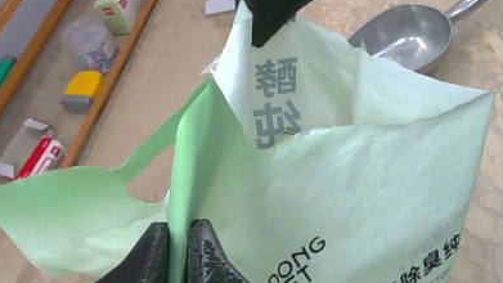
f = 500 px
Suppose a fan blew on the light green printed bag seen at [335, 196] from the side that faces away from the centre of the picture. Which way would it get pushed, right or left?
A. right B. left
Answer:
B. left
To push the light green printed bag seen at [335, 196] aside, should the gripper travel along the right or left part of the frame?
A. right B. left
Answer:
A. right
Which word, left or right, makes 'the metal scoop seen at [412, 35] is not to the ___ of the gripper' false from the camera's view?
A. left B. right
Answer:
B. right
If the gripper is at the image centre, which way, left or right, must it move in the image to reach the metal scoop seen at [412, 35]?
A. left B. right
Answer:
B. right
